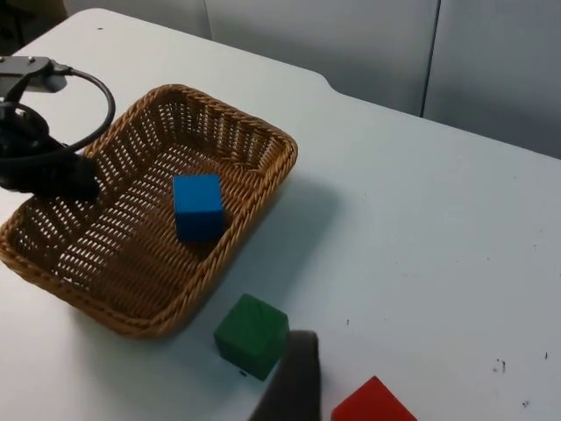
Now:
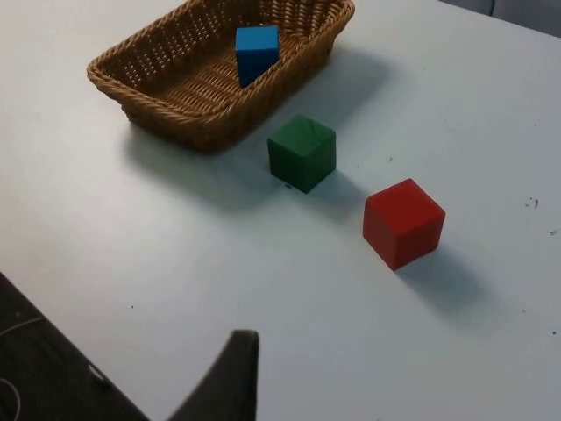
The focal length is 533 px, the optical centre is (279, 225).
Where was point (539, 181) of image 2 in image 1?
[503, 336]
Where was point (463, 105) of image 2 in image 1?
[412, 239]
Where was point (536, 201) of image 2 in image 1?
[503, 363]
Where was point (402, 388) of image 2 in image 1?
out of view
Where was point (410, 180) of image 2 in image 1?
[376, 378]
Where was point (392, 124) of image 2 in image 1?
[343, 273]
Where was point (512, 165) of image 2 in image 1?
[472, 316]
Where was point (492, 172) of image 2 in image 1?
[453, 328]
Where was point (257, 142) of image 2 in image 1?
[201, 313]
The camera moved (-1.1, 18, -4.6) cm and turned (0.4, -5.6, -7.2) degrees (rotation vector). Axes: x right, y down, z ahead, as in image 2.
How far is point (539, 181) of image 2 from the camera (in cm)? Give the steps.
In image 1: (503, 336)
Lens distortion: small
Without the rotation = (503, 336) rotated by (-0.4, 5.6, 7.2) degrees = (550, 377)
Shift in y = 377 − 181 = 196 px
Pixels from centre = 377 − 225 = 152 px
Depth = (focal length × move down − pixels from centre × move ahead) / shift = (533 × 18 − 152 × (-4.6)) / 196 = (9594 − (-699.2)) / 196 = 10293.2 / 196 = 52.5 cm
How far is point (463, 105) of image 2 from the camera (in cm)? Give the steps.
In image 1: (412, 239)
Lens distortion: small
Without the rotation = (412, 239) rotated by (-0.4, 5.6, 7.2) degrees = (466, 264)
Shift in y = 264 − 105 = 159 px
Pixels from centre = 264 − 225 = 39 px
Depth = (focal length × move down − pixels from centre × move ahead) / shift = (533 × 18 − 39 × (-4.6)) / 159 = (9594 − (-179.4)) / 159 = 9773.4 / 159 = 61.5 cm
